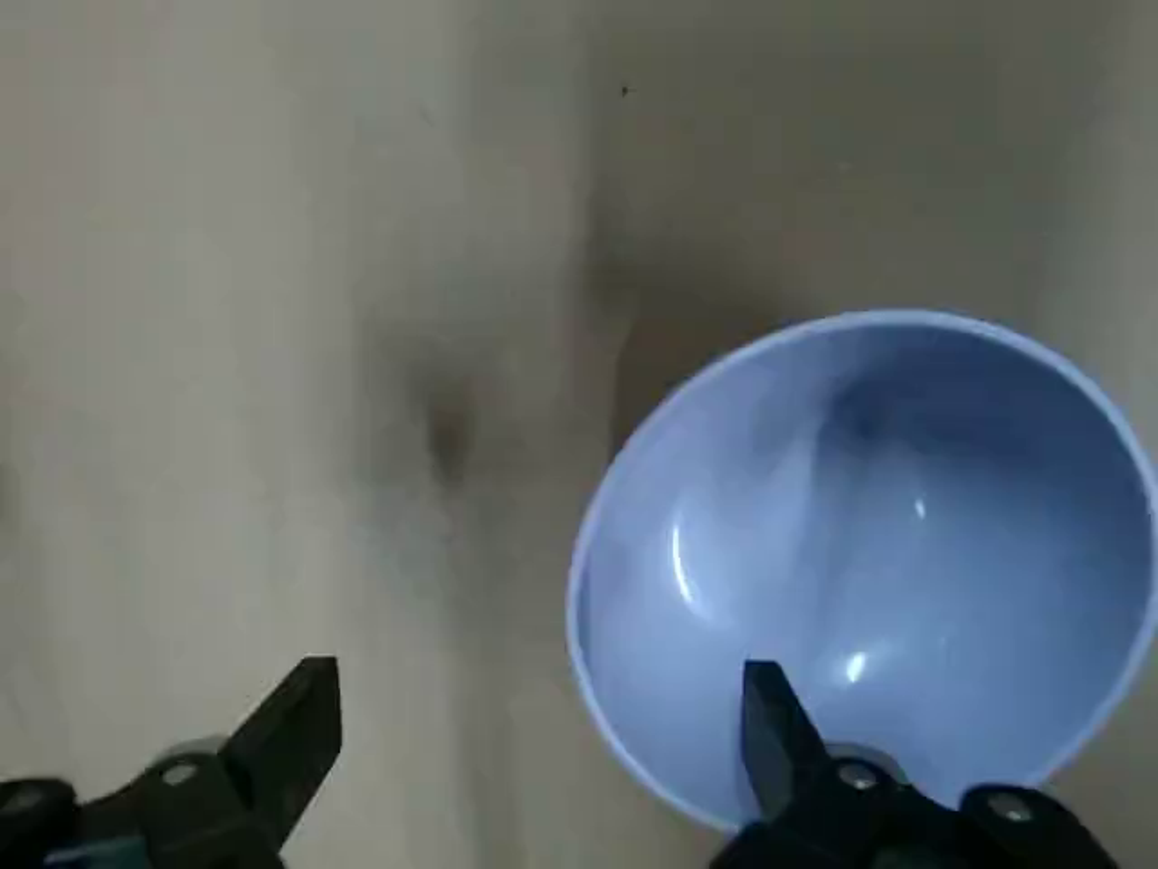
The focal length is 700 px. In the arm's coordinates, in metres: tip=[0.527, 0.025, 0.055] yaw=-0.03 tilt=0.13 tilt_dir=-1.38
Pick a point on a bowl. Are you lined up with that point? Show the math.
Bowl: pixel (894, 506)
Where the gripper would land: (552, 561)
Offset right in the image: about 0.098 m
Offset up in the image: about 0.021 m
Image right, in the arm's axes = (cos(yaw), sin(yaw)) = (cos(-0.03), sin(-0.03)) = (1.000, -0.030)
Image up, in the arm's axes = (-sin(yaw), cos(yaw)) = (0.030, 1.000)
Move = offset right * image right + offset up * image up = 0.098 * (1.000, -0.030) + 0.021 * (0.030, 1.000) = (0.099, 0.018) m
New position = tip + move = (0.527, 0.025) + (0.099, 0.018) = (0.626, 0.043) m
Length of the move = sqrt(0.099^2 + 0.018^2) = 0.101 m
Lined up (within 0.02 m)? 0.101 >= 0.02, so no
